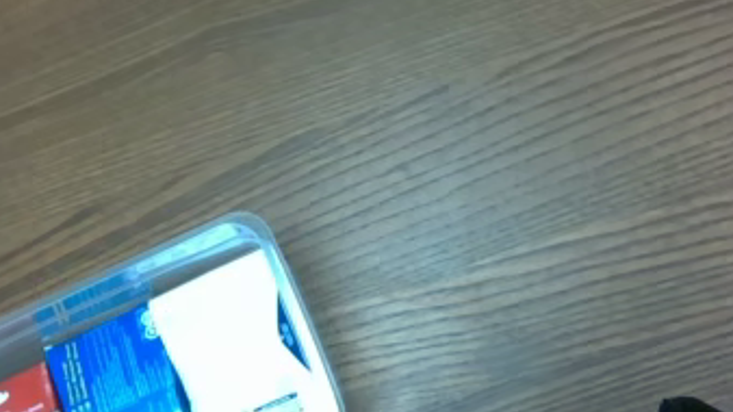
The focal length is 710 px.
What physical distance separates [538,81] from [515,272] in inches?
4.95

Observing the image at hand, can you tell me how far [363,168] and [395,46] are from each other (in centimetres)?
8.9

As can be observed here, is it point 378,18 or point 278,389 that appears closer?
point 278,389

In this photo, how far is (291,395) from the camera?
1.333 feet

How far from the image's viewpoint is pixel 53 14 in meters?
0.529

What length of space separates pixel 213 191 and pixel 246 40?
0.374 feet

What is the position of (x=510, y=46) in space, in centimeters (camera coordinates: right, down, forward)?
(9.5, -10.6, 47.5)

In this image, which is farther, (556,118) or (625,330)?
(556,118)

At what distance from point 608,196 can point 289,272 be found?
20.4cm

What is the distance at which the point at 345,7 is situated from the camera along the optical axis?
497 mm

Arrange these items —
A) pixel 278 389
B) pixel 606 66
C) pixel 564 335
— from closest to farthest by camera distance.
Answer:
pixel 278 389
pixel 564 335
pixel 606 66

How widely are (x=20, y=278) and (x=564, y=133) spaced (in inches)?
15.31

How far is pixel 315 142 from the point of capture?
0.480 metres

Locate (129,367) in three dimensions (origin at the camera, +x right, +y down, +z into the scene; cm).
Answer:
(-14.7, 10.0, 42.8)

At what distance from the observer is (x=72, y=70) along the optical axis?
517mm

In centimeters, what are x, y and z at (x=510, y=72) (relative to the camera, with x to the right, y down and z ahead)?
(9.4, -8.8, 47.1)

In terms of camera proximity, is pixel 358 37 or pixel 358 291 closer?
pixel 358 291

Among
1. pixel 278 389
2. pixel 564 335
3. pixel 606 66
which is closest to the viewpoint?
pixel 278 389

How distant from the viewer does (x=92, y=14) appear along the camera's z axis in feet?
1.721

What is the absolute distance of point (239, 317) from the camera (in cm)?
41.7

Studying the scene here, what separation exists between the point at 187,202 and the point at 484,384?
0.229m

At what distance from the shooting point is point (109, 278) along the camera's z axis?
1.545ft

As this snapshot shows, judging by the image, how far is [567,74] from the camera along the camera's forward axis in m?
0.466
